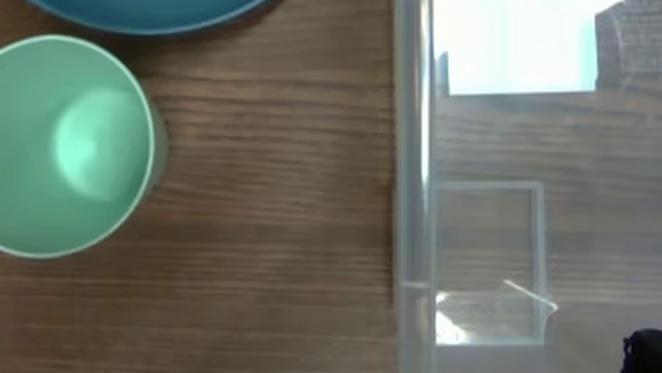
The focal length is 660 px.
Prompt: How far is the point at (388, 21) from me, looking through this camera?
A. 20in
B. 12in
C. 32in
D. 51in
Response: B

Prompt: depth from camera for the point at (365, 23)
A. 7in
B. 12in
C. 4in
Response: B

Prompt: Find the real distance, not the image one, between the point at (92, 296) and the point at (221, 5).
Response: 6in

Prompt: Where along the depth axis is the point at (92, 296), counting from the camera?
A. 6in
B. 18in
C. 12in
D. 9in
Response: C

Prompt: depth of the point at (567, 3)
A. 12in
B. 58in
C. 27in
Response: A

